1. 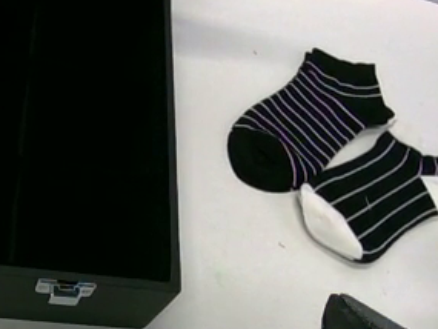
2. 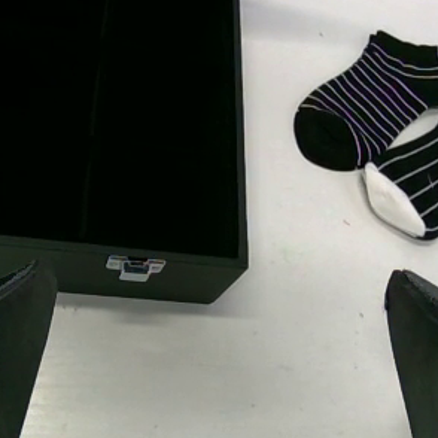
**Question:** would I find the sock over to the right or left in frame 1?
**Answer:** right

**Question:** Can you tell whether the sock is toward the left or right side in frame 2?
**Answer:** right

